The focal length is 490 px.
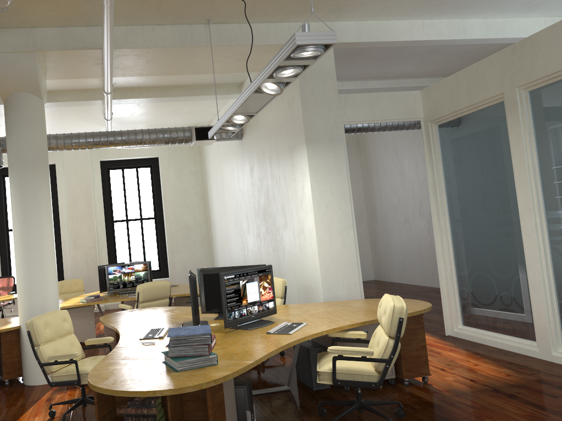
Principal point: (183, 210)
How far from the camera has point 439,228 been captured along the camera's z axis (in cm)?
668

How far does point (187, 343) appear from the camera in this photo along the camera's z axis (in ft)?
11.2

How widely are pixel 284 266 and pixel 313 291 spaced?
108cm

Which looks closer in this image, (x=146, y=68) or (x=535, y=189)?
(x=535, y=189)

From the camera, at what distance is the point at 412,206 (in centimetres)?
1190

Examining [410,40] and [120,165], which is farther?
[120,165]

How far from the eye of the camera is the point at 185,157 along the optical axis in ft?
43.7

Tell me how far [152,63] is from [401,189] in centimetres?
821

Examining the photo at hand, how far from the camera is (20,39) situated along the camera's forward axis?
19.8ft

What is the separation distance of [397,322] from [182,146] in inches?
399

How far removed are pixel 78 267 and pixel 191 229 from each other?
10.4ft

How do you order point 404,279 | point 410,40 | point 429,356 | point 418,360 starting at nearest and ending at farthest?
point 418,360 < point 429,356 < point 410,40 < point 404,279

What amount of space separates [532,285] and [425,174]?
21.5ft

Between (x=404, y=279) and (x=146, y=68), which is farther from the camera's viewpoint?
(x=404, y=279)

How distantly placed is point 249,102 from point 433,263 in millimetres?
8692

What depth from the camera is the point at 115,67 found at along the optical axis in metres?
6.85

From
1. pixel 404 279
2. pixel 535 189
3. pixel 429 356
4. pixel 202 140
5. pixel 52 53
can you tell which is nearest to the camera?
pixel 535 189

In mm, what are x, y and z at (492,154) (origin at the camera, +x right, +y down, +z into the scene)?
(3659, -667, 5768)

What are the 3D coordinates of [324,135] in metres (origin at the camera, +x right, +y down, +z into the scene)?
(1.90, -1.02, 6.56)

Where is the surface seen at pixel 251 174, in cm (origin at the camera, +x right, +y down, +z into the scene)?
(125, -67, 902)

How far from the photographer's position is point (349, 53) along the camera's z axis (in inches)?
316

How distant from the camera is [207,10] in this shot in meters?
6.03

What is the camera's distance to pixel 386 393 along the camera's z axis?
4.62 meters
